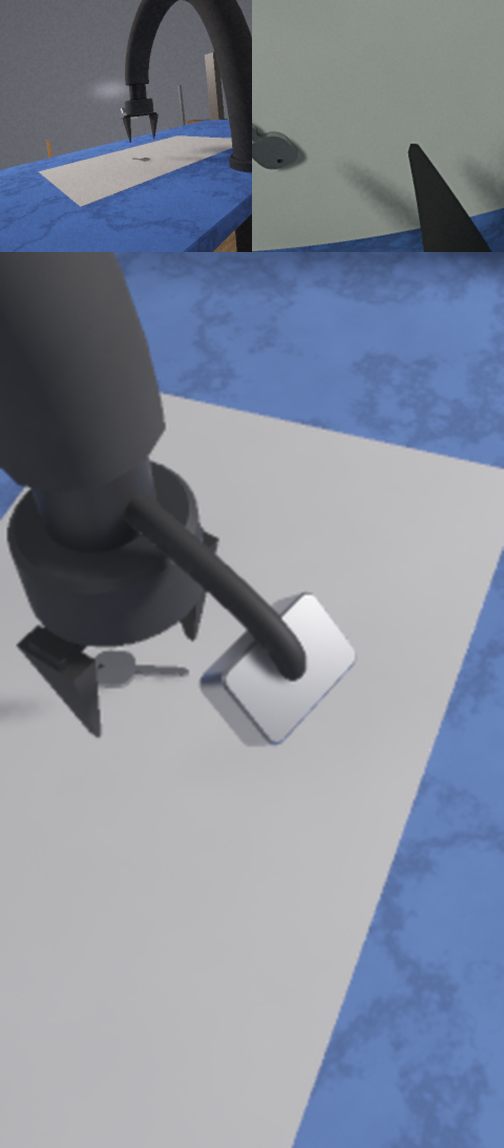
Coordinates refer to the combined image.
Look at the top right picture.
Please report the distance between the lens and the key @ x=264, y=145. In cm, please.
roughly 16.3 centimeters
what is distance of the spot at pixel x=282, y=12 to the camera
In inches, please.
roughly 4.7 inches
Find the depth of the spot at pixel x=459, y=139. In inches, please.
roughly 7.5 inches
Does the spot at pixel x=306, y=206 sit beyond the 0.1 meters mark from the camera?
yep
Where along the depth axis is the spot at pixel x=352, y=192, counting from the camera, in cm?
roughly 21.1 centimeters
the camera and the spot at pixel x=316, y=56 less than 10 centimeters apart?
nope
